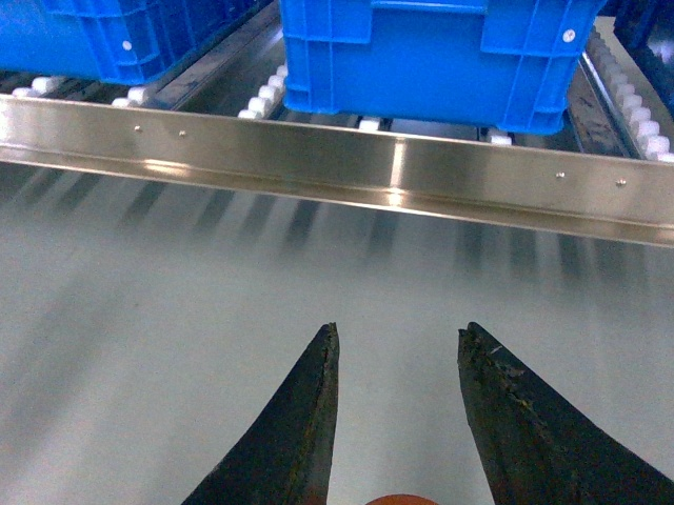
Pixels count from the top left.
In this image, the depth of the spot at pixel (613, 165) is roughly 40.7 cm.
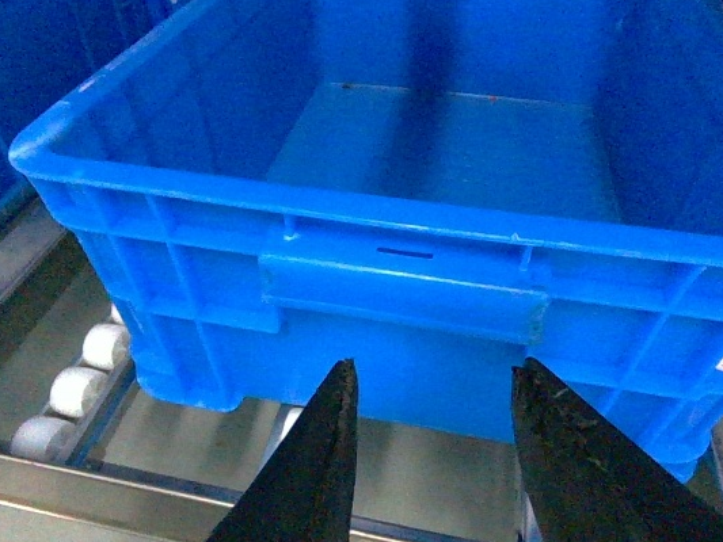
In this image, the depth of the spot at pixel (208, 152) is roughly 34.5 cm.
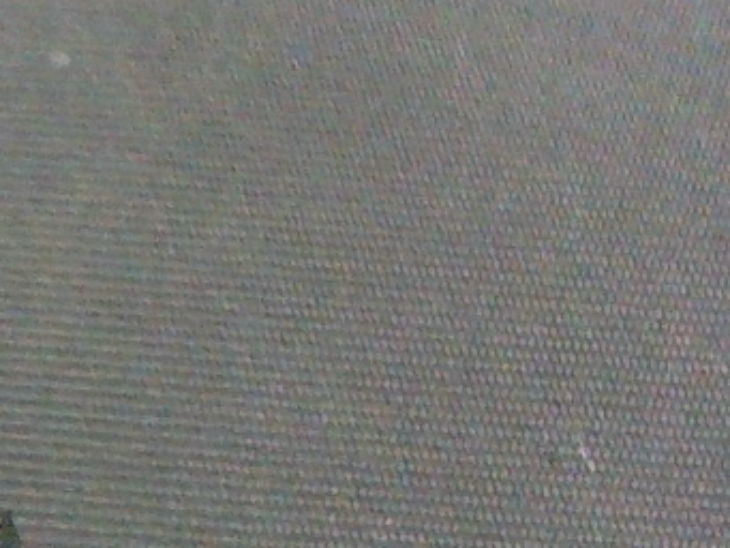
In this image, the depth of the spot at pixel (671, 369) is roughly 16.5 cm.
